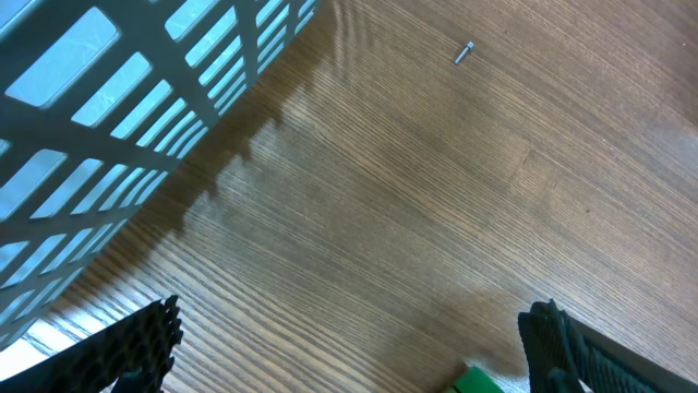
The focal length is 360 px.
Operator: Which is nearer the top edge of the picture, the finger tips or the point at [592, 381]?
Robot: the finger tips
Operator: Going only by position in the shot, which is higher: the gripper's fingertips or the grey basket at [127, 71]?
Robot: the grey basket at [127, 71]
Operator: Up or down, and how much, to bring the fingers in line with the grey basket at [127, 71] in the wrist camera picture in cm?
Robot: up: 6.1
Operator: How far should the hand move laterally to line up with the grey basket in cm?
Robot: left: 6.2
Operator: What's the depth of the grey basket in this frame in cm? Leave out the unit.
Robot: 9.9
